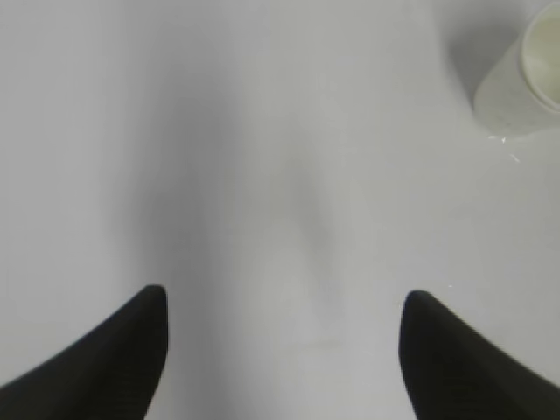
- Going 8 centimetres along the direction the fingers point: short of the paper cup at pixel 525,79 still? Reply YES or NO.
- YES
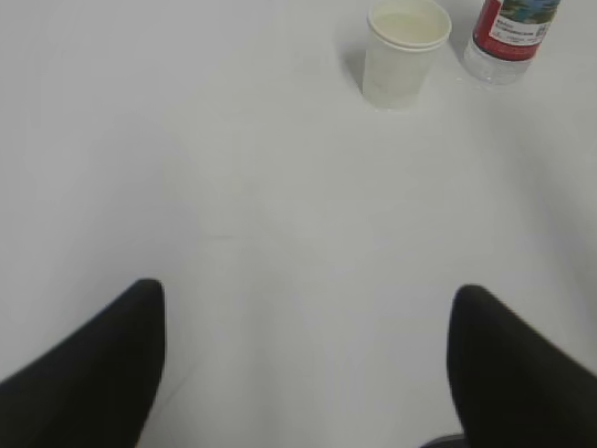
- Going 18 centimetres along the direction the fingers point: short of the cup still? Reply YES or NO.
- YES
